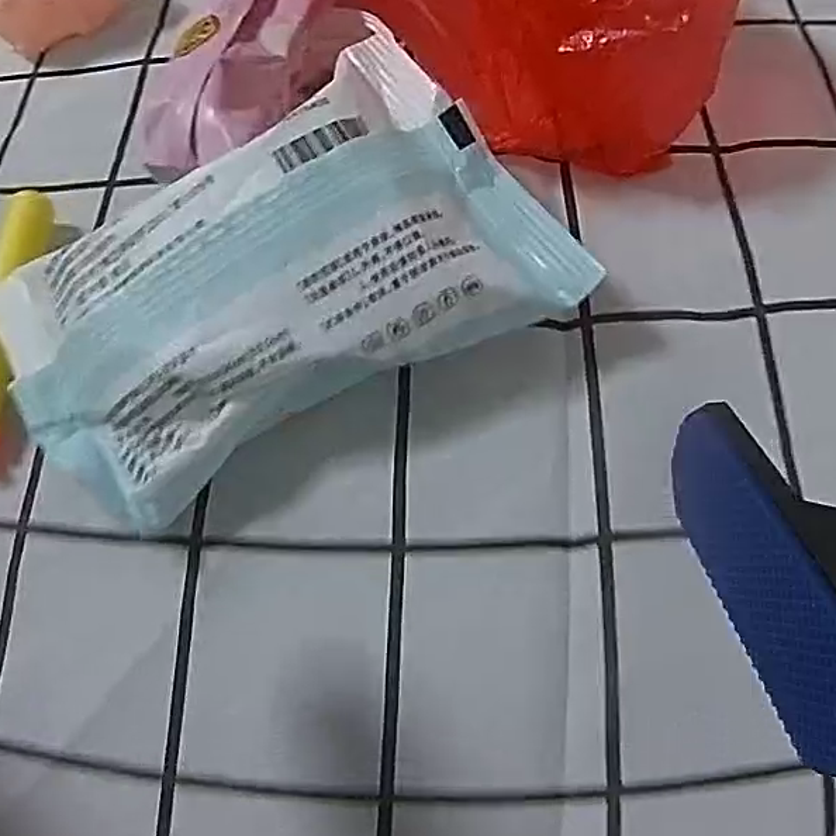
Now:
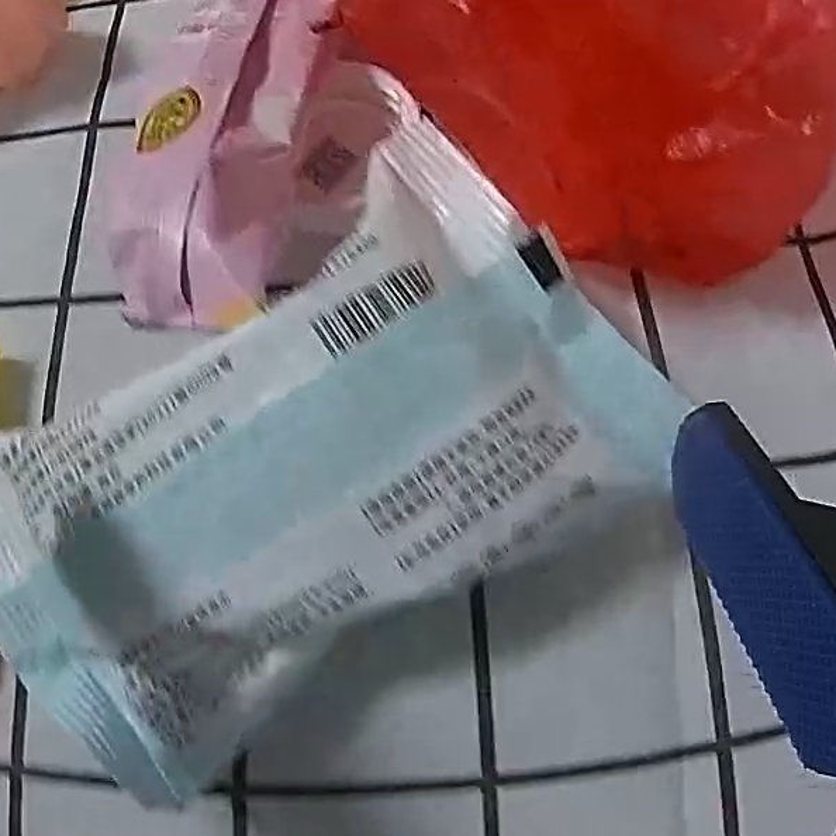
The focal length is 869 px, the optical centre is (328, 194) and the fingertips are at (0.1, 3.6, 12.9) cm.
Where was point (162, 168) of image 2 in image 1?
[184, 67]
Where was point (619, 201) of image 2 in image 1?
[546, 108]
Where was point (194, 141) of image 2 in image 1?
[210, 48]
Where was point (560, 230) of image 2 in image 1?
[488, 120]
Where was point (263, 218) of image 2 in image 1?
[261, 105]
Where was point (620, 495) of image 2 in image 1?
[507, 297]
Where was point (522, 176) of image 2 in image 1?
[461, 80]
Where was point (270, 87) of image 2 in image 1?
[276, 18]
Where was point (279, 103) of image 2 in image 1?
[281, 28]
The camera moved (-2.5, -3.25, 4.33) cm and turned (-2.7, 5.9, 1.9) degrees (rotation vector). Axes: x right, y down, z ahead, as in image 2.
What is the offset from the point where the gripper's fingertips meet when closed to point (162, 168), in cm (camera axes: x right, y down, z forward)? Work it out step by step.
Match in image 1: (184, 67)
Lens distortion: small
With the camera's turn undone = (184, 67) rotated by (2.7, -5.9, -1.9) degrees = (84, 28)
Shift in y = 28 − 168 = -140 px
Pixels from centre = 28 − 194 = -166 px
Depth = (focal length × move down − pixels from centre × move ahead) / shift = (869 × (-3.25) − (-166) × 4.33) / (-140) = (-2824.25 − (-718.78)) / (-140) = -2105.47 / (-140) = 15.0 cm
Right of the camera = (x − centre x) × depth / focal length = (162 − 328) × 15.0 / 869 = -2.9 cm
Down from the camera = (y − centre y) × depth / focal length = (168 − 194) × 15.0 / 869 = -0.4 cm
Offset = (right, down, depth) − fingertips = (-2.9, -0.4, 15.0) − (0.1, 3.6, 12.9) = (-3.0, -4.0, 2.1) cm
Is that point where the fingertips would close? no
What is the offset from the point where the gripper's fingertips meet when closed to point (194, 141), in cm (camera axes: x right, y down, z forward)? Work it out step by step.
Match in image 1: (210, 48)
Lens distortion: small
With the camera's turn undone = (210, 48) rotated by (2.7, -5.9, -1.9) degrees = (110, 8)
Shift in y = 8 − 141 = -133 px
Pixels from centre = 8 − 194 = -186 px
Depth = (focal length × move down − pixels from centre × move ahead) / shift = (869 × (-3.25) − (-186) × 4.33) / (-133) = (-2824.25 − (-805.38)) / (-133) = -2018.87 / (-133) = 15.2 cm
Right of the camera = (x − centre x) × depth / focal length = (194 − 328) × 15.2 / 869 = -2.3 cm
Down from the camera = (y − centre y) × depth / focal length = (141 − 194) × 15.2 / 869 = -0.9 cm
Offset = (right, down, depth) − fingertips = (-2.3, -0.9, 15.2) − (0.1, 3.6, 12.9) = (-2.4, -4.5, 2.3) cm
Is that point where the fingertips would close? no
